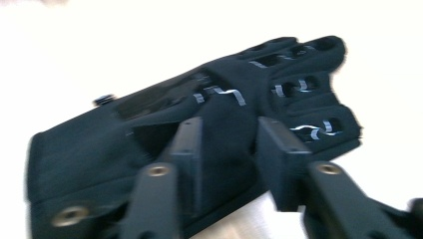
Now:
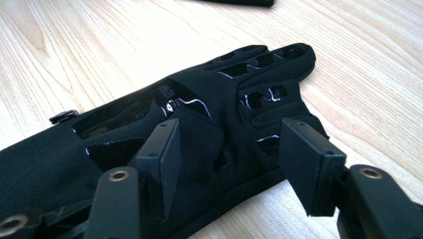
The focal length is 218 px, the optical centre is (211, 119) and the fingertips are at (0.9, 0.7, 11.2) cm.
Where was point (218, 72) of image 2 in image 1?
[252, 61]
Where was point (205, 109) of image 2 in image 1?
[239, 96]
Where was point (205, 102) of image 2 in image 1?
[239, 89]
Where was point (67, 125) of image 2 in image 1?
[108, 108]
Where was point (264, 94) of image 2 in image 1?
[296, 84]
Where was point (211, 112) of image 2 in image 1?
[245, 99]
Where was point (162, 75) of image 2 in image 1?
[196, 63]
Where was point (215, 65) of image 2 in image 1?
[249, 55]
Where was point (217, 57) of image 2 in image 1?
[249, 48]
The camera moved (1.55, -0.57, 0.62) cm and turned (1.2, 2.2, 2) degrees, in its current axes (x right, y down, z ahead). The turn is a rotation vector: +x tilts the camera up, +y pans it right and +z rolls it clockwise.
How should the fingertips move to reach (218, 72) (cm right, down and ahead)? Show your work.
In image 1: (252, 61)
Lens distortion: small
Corrected for the turn = (252, 61) rotated by (-1.2, -2.2, -2) degrees = (241, 65)
Disparity in x = 241 − 218 = 23 px
Pixels from centre = 241 − 211 = 30 px
Depth = (focal length × move right − pixels from centre × move ahead) / disparity = (218 × 1.55 − 30 × 0.62) / 23 = (337.9 − 18.6) / 23 = 319.3 / 23 = 13.9 cm
Right of the camera = (x − centre x) × depth / focal length = (218 − 211) × 13.9 / 218 = 0.4 cm
Down from the camera = (y − centre y) × depth / focal length = (72 − 119) × 13.9 / 218 = -3.0 cm
Offset = (right, down, depth) − fingertips = (0.4, -3.0, 13.9) − (0.9, 0.7, 11.2) = (-0.5, -3.7, 2.7) cm
Would the fingertips close on that exact spot? no
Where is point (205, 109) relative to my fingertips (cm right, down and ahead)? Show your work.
In image 1: (239, 96)
Lens distortion: small
Corrected for the turn = (239, 96) rotated by (-1.2, -2.2, -2) degrees = (230, 100)
Disparity in x = 230 − 205 = 25 px
Pixels from centre = 230 − 211 = 19 px
Depth = (focal length × move right − pixels from centre × move ahead) / disparity = (218 × 1.55 − 19 × 0.62) / 25 = (337.9 − 11.78) / 25 = 326.12 / 25 = 13.0 cm
Right of the camera = (x − centre x) × depth / focal length = (205 − 211) × 13.0 / 218 = -0.4 cm
Down from the camera = (y − centre y) × depth / focal length = (109 − 119) × 13.0 / 218 = -0.6 cm
Offset = (right, down, depth) − fingertips = (-0.4, -0.6, 13.0) − (0.9, 0.7, 11.2) = (-1.3, -1.3, 1.8) cm
Would the fingertips close on that exact spot? no
